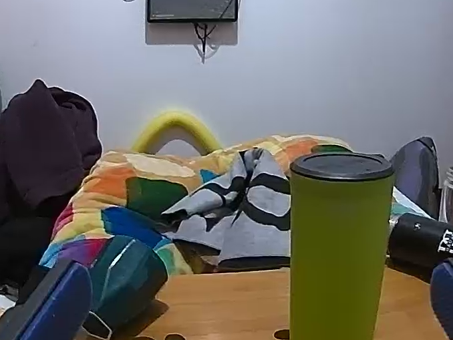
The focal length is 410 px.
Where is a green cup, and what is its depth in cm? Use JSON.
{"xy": [341, 194], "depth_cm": 22.4}
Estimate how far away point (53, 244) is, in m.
0.694
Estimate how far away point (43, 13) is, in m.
1.641
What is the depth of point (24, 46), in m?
1.659
